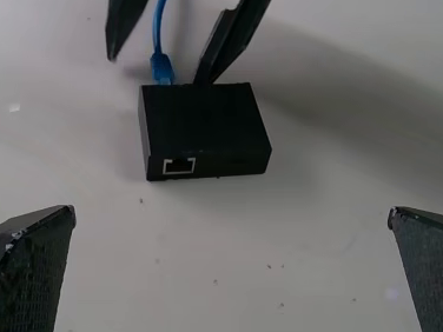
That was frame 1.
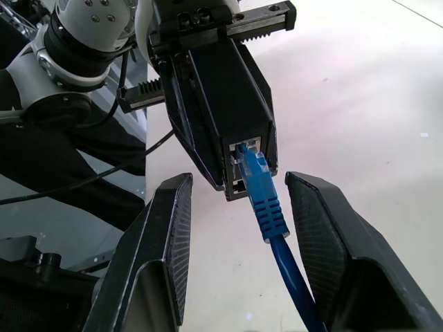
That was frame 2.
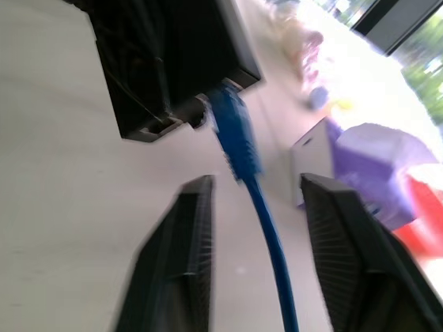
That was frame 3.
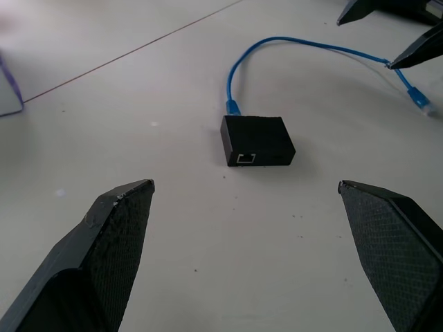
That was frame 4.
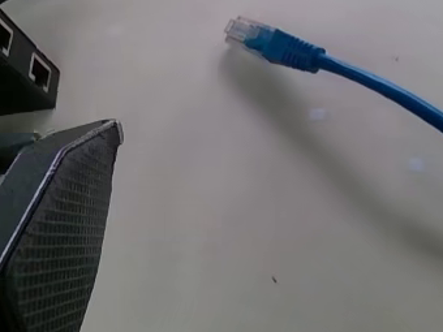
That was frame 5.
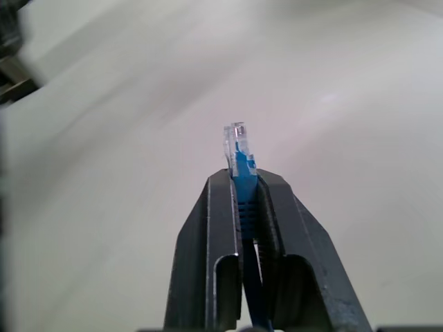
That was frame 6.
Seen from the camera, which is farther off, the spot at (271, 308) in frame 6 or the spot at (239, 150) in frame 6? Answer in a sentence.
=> Of the spot at (271, 308) in frame 6 and the spot at (239, 150) in frame 6, the one farther from the camera is the spot at (239, 150) in frame 6.
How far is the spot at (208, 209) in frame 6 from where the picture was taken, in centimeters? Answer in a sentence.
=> In camera coordinates, the spot at (208, 209) in frame 6 has a depth of 7.1 cm.
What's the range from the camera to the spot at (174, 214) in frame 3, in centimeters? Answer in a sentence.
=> The spot at (174, 214) in frame 3 is at a depth of 7.5 cm.
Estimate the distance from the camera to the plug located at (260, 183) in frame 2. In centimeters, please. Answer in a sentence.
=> The camera sees the plug located at (260, 183) in frame 2 at a depth of 9.5 cm.
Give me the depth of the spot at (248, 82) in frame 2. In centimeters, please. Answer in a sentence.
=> From the lens, the spot at (248, 82) in frame 2 is about 10.3 cm away.
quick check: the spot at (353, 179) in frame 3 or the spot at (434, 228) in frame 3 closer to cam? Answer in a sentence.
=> Between the spot at (434, 228) in frame 3 and the spot at (353, 179) in frame 3, the nearer to the camera turns out to be the spot at (353, 179) in frame 3.
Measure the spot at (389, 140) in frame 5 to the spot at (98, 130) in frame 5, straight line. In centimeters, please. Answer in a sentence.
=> Measured in 3D, the distance from the spot at (389, 140) in frame 5 to the spot at (98, 130) in frame 5 is 10.7 cm.
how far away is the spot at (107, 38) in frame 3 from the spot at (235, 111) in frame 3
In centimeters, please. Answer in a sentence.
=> The direct distance between the spot at (235, 111) in frame 3 and the spot at (107, 38) in frame 3 works out to 4.7 cm.
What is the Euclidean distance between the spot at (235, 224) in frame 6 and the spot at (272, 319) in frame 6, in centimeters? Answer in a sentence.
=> Between the spot at (235, 224) in frame 6 and the spot at (272, 319) in frame 6, the distance is 2.6 cm.
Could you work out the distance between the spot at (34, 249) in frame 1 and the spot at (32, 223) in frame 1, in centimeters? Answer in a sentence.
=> The real-world distance between the spot at (34, 249) in frame 1 and the spot at (32, 223) in frame 1 is approximately 0.5 cm.
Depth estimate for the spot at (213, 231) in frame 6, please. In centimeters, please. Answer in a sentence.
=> The depth at the spot at (213, 231) in frame 6 is 6.4 cm.
